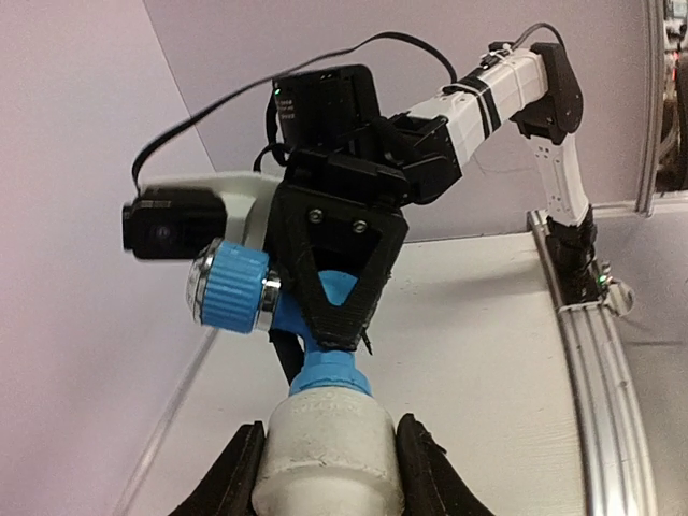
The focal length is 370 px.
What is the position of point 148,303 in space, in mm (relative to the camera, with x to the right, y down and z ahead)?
(-378, 105, 673)

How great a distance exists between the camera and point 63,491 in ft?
1.322

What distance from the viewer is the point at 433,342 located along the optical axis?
609 mm

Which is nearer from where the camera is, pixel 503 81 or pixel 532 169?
pixel 503 81

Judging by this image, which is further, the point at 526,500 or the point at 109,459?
the point at 109,459

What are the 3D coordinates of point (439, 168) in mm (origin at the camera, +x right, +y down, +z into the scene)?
(79, -63, 266)

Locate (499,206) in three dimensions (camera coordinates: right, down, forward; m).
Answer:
(0.377, -0.103, 0.780)

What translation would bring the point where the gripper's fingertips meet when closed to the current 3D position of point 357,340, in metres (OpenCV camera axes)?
(0.007, -0.021, 0.031)

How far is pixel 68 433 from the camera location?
448mm

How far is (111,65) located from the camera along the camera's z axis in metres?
0.580

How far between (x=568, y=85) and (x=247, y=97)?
65.0 centimetres

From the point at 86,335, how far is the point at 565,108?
792 mm

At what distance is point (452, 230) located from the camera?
0.843m

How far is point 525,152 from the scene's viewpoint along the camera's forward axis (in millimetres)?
689

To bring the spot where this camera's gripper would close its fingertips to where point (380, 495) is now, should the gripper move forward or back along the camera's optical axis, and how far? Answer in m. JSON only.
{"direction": "back", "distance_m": 0.027}

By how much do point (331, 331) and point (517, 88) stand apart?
1.119 feet

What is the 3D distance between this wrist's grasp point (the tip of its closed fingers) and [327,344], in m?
0.033

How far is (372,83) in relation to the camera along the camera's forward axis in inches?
9.82

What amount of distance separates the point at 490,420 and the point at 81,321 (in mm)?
675

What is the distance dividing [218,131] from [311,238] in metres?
0.778

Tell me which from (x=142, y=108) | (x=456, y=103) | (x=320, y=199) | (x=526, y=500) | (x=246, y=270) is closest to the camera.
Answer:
(x=246, y=270)

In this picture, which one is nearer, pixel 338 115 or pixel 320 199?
pixel 320 199

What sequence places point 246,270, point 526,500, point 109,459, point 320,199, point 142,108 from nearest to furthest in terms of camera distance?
1. point 246,270
2. point 320,199
3. point 526,500
4. point 109,459
5. point 142,108

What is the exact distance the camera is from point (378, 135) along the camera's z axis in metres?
0.254

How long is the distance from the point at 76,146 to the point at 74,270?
22.0 cm

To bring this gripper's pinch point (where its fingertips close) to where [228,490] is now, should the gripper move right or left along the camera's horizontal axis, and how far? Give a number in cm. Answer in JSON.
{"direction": "left", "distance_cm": 2.2}

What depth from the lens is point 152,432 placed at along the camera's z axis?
24.05 inches
